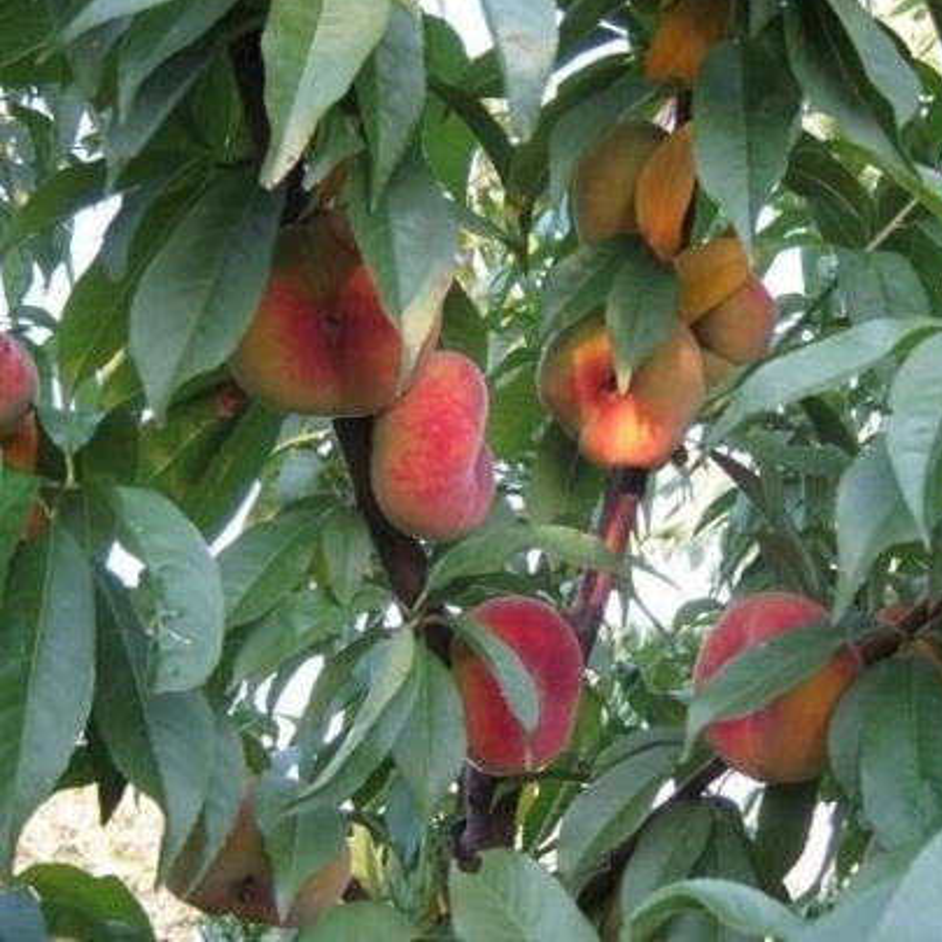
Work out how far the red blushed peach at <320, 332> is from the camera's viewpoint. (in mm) Around 1266 mm.
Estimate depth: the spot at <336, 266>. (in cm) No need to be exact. Around 128 cm.
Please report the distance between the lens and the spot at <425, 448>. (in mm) Around 1285 mm.
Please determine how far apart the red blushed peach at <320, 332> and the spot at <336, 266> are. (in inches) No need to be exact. Around 1 in.
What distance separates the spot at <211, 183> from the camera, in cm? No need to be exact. Around 127 cm.
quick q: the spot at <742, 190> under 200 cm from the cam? Yes.
